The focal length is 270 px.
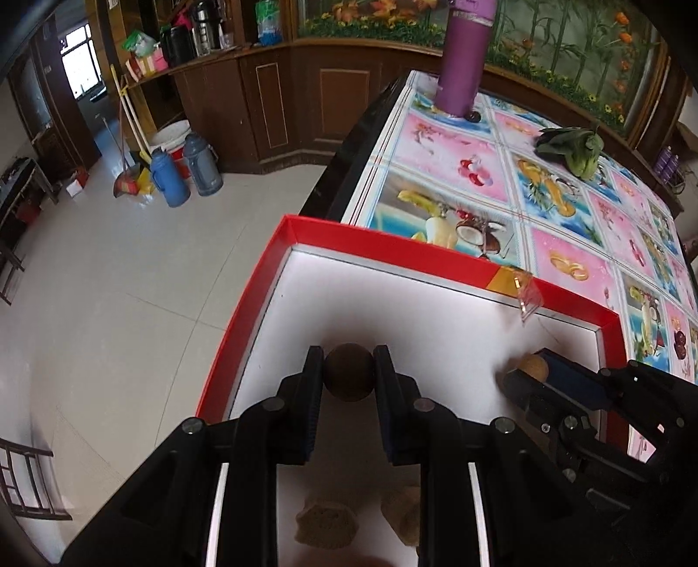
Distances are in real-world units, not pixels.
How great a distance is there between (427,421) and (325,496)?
0.069 m

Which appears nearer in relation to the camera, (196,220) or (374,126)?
(374,126)

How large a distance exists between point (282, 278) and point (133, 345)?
1.120 metres

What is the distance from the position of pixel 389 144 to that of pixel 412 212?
0.090 meters

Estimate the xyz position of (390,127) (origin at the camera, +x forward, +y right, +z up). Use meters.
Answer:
(0.243, 0.046, 0.168)

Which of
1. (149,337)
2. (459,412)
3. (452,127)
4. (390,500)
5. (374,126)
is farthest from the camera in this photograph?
(149,337)

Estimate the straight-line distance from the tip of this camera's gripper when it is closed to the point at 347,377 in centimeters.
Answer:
2.7

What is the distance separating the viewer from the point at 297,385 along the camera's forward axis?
87 millimetres

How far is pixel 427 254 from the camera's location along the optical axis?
0.136 m

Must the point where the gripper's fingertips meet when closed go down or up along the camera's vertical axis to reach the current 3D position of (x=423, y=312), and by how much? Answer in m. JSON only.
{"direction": "up", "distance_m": 0.021}

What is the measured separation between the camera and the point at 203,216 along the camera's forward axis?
117.3cm

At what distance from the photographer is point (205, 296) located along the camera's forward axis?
3.149 feet

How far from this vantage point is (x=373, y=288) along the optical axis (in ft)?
0.482

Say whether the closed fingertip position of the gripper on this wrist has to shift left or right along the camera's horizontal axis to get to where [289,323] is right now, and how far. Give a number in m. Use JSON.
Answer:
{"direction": "left", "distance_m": 0.028}

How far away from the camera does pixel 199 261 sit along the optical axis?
3.415 feet

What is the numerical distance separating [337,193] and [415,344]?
123mm

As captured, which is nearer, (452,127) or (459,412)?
(459,412)

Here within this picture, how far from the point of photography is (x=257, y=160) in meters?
1.229

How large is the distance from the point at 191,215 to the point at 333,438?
1400mm

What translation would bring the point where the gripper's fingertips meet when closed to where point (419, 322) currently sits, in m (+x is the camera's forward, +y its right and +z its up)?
(0.009, 0.040, 0.016)

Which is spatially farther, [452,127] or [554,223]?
[452,127]

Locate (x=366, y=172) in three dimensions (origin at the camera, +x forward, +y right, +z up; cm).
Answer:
(19.9, 1.6, 9.1)

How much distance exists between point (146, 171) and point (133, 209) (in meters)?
0.305

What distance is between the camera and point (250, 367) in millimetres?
121

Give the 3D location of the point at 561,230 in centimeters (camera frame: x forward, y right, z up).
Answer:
(19.7, 21.3, 5.7)

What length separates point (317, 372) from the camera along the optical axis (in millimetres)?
95

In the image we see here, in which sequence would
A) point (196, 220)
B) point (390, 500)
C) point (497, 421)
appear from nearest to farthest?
point (497, 421) < point (390, 500) < point (196, 220)
